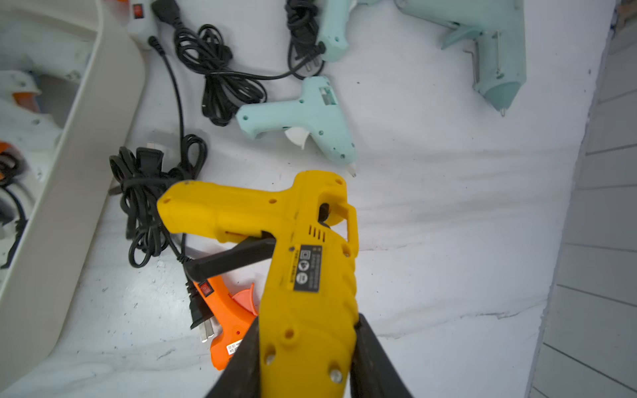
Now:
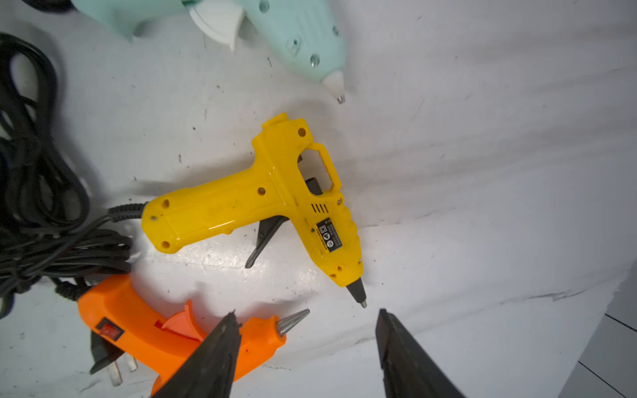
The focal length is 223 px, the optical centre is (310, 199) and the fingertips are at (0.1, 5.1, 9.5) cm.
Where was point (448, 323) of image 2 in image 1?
[423, 329]
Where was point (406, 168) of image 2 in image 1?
[390, 216]
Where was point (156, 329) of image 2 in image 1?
[229, 297]
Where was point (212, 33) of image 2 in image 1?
[293, 140]
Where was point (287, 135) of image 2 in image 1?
[323, 177]
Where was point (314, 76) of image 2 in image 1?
[342, 164]
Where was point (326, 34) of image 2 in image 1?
[348, 146]
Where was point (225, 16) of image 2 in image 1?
[300, 134]
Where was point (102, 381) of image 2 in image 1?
[176, 350]
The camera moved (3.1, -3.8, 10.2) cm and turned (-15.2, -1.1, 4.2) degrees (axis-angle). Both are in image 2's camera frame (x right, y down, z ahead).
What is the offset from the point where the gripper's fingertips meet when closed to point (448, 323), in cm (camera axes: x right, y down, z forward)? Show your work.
Same point in image 1: (423, 329)
Lens distortion: small
With the camera's turn undone = (423, 329) rotated by (15.2, 1.1, -4.2) degrees = (423, 252)
Disparity in y = 252 - 323 = -71 px
Pixels from centre = 252 - 199 = 53 px
Depth = (focal length · move down - pixels from centre · move ahead) / disparity = (223 · (-3.8) - 53 · 10.2) / (-71) = (-847.4 - 540.6) / (-71) = -1388 / (-71) = 19.5 cm
Right of the camera ≈ 12.1 cm
Down from the camera ≈ 10.1 cm
From the fingertips = (right, down, depth) - fingertips = (12.1, 10.1, 19.5) - (0.1, 5.1, 9.5) = (12.0, 5.0, 10.0) cm
Between the fingers? no
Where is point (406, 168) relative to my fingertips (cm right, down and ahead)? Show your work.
Same point in image 1: (390, 216)
Lens distortion: small, but non-square pixels can throw off triangulation
Depth ≈ 15.9 cm
Right of the camera ≈ 6.9 cm
Down from the camera ≈ -2.0 cm
From the fingertips = (right, down, depth) - fingertips = (6.9, -2.0, 15.9) - (0.1, 5.1, 9.5) = (6.8, -7.1, 6.4) cm
Between the fingers? no
